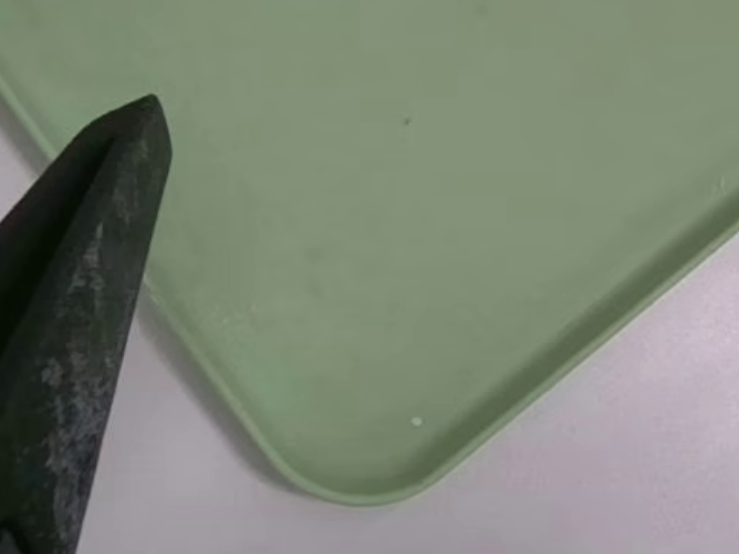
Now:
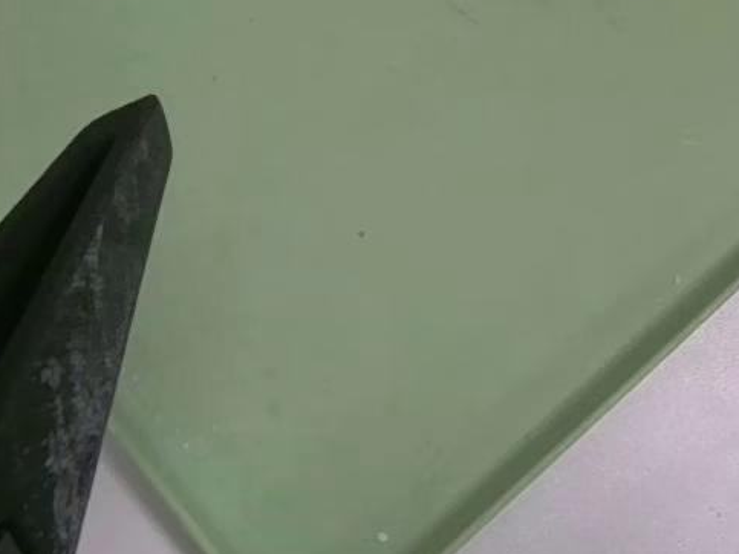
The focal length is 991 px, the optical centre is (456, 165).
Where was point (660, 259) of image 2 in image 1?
[703, 163]
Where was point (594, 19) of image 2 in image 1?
out of view
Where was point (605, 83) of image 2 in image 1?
out of view
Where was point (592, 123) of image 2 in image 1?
[642, 23]
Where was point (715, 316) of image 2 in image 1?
out of view
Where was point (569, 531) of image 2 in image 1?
[602, 425]
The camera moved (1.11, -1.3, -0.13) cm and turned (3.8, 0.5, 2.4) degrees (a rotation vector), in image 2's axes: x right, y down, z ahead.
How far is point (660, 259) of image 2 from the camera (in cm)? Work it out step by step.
Match in image 1: (703, 163)
Lens distortion: small
Corrected for the turn = (703, 163) rotated by (-3.8, -0.5, -2.4) degrees = (695, 219)
Disparity in y = 219 - 259 = -40 px
Pixels from centre = 219 - 165 = 54 px
Depth = (focal length * move down - pixels from centre * move ahead) / disparity = (991 * (-1.3) - 54 * (-0.13)) / (-40) = (-1288.3 - (-7.02)) / (-40) = -1281.28 / (-40) = 32.0 cm
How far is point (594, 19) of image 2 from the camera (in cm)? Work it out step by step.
Match in image 1: out of view, so can't triangulate
Depth by eye ≈ 33.1 cm
